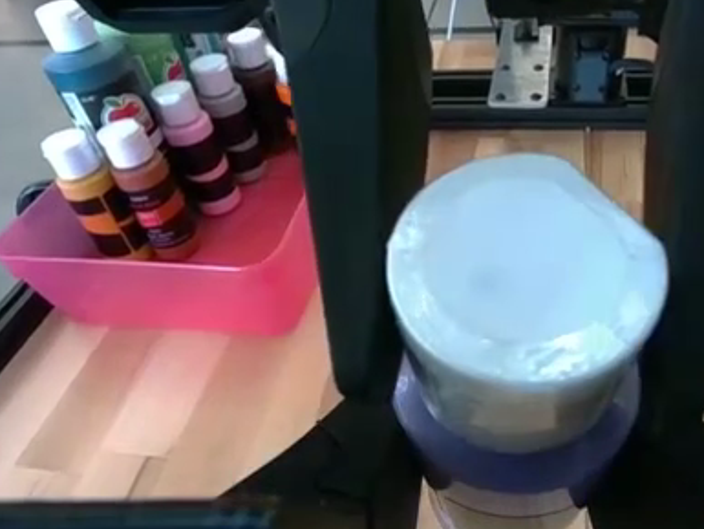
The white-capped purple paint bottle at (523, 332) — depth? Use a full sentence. The white-capped purple paint bottle at (523, 332) has a depth from the camera of 2.0 inches.
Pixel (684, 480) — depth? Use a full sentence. Pixel (684, 480) has a depth from the camera of 2.3 inches.
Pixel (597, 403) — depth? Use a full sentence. Pixel (597, 403) has a depth from the camera of 2.3 inches.
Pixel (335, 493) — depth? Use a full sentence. Pixel (335, 493) has a depth from the camera of 2.3 inches.
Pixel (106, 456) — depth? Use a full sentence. Pixel (106, 456) has a depth from the camera of 13.5 inches.
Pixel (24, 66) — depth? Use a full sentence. Pixel (24, 66) has a depth from the camera of 121.2 inches.
